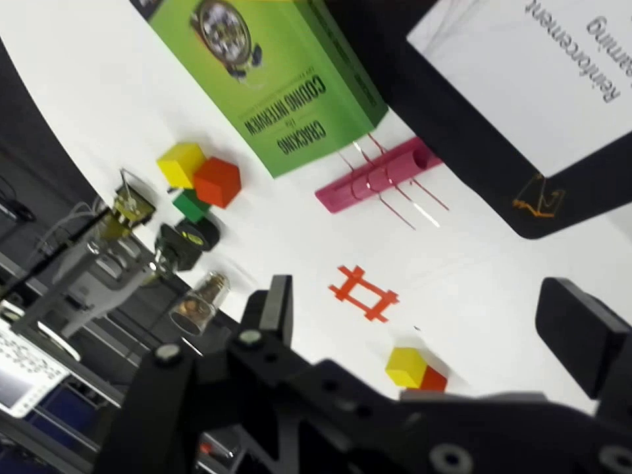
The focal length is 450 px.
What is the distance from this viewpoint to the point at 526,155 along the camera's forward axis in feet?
1.510

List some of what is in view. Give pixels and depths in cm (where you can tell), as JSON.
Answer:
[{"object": "yellow cube", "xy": [406, 365], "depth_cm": 81.3}, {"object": "green book", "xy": [280, 99], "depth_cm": 49.3}, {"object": "white book", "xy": [522, 99]}, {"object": "black mat", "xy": [464, 158], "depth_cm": 49.7}, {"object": "partly hidden red cube", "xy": [434, 380], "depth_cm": 83.3}]

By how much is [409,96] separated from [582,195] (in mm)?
206

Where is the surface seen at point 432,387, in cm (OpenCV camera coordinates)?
(21.4, 27.7, 82.5)

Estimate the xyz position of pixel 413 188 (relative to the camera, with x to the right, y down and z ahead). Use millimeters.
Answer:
(122, -61, 565)

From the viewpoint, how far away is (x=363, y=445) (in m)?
0.075

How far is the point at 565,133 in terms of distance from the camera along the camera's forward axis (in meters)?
0.426

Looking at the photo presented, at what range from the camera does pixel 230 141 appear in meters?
0.666

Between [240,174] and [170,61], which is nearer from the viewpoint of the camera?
[170,61]

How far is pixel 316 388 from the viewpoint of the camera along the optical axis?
9.0cm

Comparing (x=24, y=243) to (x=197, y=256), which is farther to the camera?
(x=24, y=243)

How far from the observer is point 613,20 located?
0.327 m

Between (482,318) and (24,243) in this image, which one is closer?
(482,318)

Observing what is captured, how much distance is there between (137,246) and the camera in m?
1.048

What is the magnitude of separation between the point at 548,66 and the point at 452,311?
0.421 m

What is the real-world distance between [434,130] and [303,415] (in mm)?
449

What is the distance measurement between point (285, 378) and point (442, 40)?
14.32 inches

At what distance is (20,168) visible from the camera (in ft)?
9.832
